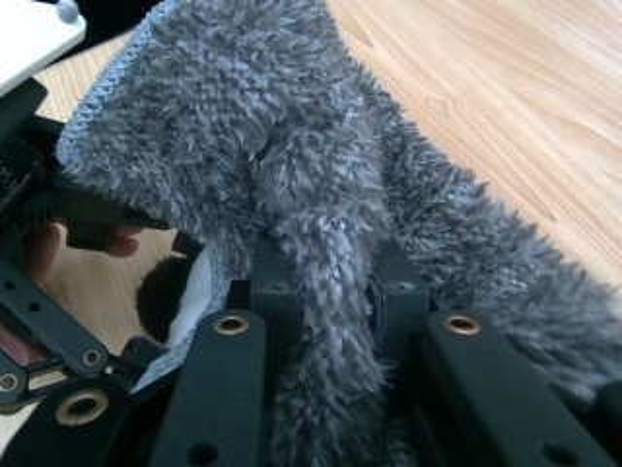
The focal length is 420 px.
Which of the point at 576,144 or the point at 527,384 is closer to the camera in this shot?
the point at 527,384

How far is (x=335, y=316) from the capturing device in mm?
77

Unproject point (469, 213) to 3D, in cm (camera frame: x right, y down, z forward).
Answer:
(3.9, -0.5, 10.7)

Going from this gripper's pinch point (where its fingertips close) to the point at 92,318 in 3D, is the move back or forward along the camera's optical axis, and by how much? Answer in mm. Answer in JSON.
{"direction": "forward", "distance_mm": 119}

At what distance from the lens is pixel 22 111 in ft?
0.39

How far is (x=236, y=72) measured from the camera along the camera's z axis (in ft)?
0.30

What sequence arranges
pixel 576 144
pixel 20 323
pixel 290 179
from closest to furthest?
pixel 290 179, pixel 20 323, pixel 576 144

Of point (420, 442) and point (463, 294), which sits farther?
point (463, 294)

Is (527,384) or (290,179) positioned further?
(290,179)

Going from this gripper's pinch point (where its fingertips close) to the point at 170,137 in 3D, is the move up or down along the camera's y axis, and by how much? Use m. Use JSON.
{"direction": "up", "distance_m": 0.029}

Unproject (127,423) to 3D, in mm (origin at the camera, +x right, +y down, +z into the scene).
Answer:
(-24, 25, 55)

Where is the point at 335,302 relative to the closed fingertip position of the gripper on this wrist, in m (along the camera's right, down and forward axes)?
(0.002, 0.006, -0.035)

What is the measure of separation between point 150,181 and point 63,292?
185 millimetres

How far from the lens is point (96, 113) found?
93 mm

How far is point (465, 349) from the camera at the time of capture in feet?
0.22

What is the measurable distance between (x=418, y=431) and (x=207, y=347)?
0.126 feet

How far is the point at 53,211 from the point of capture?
14.8 centimetres

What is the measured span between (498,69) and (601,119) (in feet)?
0.24

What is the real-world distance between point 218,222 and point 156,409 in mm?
49

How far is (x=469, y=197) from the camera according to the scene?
108mm

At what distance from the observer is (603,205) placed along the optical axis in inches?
9.74

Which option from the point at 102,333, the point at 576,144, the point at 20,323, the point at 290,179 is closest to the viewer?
the point at 290,179

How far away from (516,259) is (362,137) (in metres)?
0.04

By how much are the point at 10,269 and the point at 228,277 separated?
77 millimetres

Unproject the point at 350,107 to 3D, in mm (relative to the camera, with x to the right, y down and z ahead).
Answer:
(9, -28, 94)

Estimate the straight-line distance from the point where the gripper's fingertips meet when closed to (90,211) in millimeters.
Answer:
100

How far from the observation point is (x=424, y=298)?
0.08 m
